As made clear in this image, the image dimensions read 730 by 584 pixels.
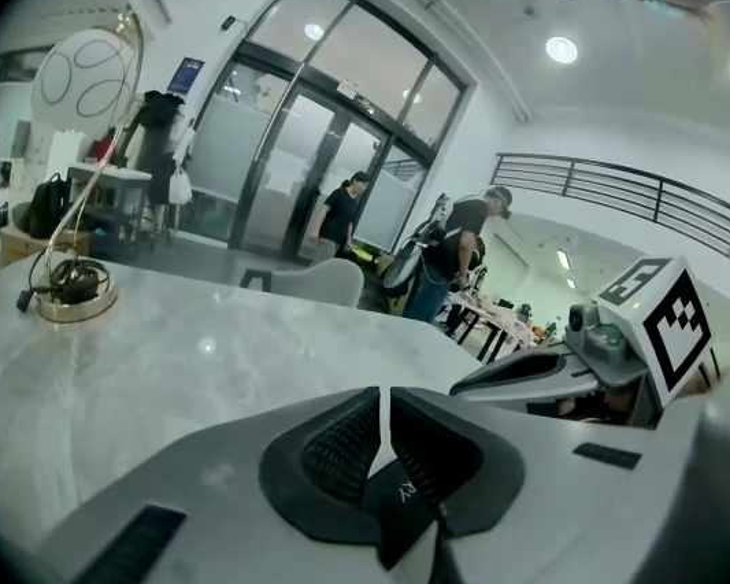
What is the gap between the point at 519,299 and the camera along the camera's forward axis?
512.0 centimetres

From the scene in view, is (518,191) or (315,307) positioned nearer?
(315,307)

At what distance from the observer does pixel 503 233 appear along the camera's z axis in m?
4.403

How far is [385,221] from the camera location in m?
3.460

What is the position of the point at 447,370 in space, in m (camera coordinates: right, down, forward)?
(0.199, 0.196, 0.468)

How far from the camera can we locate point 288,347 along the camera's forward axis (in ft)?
1.127

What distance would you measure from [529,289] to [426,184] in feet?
14.445

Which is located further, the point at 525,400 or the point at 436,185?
the point at 436,185

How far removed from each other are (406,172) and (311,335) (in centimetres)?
362.5

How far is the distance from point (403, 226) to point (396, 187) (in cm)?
71.6

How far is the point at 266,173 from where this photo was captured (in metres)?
2.435

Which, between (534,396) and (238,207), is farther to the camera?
(238,207)

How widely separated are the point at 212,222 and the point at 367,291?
238.8 centimetres

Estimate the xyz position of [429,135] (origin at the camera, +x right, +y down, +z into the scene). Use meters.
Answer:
(1.095, -2.805, 3.036)

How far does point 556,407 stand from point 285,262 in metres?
3.309

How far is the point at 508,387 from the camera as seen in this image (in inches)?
4.38

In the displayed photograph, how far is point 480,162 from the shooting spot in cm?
328.1

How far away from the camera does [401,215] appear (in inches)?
139.27

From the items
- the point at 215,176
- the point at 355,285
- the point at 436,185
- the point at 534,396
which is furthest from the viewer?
the point at 436,185

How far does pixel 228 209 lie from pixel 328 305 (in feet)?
9.167

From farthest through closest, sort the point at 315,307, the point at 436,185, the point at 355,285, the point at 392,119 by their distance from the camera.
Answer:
the point at 436,185, the point at 392,119, the point at 355,285, the point at 315,307

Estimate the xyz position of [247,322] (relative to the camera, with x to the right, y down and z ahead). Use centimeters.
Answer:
(-21.5, 5.6, 35.4)

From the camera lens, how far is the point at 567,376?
0.090 meters
